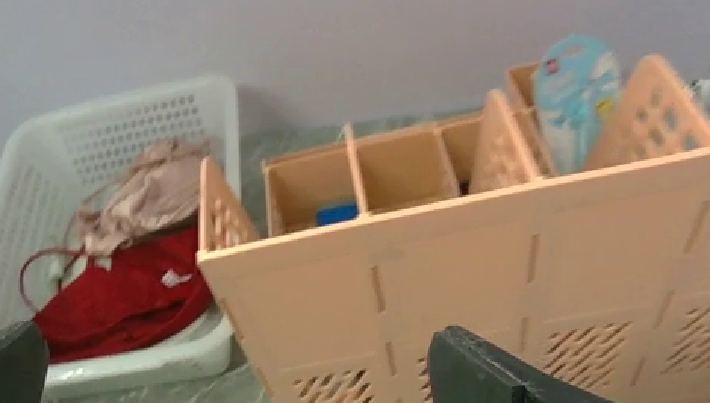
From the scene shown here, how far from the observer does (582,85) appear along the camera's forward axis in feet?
1.974

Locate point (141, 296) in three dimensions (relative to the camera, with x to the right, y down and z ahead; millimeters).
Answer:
(-203, 90, 601)

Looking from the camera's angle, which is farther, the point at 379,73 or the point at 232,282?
the point at 379,73

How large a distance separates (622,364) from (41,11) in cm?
63.8

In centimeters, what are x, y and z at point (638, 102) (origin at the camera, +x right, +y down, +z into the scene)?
(15.5, -5.4, 39.5)

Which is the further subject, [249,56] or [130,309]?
[249,56]

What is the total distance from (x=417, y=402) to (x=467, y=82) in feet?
1.334

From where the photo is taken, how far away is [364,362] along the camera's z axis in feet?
1.324

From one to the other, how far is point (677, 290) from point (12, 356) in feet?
1.211

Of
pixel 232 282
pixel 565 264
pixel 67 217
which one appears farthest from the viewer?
pixel 67 217

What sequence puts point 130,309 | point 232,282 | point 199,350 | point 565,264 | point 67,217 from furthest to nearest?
point 67,217, point 130,309, point 199,350, point 565,264, point 232,282

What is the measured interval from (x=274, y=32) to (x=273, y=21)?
1.2cm

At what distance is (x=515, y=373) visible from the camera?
110 mm

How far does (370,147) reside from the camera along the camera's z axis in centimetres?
62.4

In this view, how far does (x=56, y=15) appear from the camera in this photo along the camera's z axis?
0.683 m

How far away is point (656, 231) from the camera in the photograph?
0.349m

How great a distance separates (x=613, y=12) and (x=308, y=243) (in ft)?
1.666

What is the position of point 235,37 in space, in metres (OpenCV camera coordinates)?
(-0.129, -0.174, 0.706)

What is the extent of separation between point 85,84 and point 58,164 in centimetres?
10.0

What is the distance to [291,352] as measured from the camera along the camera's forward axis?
383 mm

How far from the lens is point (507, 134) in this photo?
1.152 ft

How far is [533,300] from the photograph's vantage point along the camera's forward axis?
1.245 ft
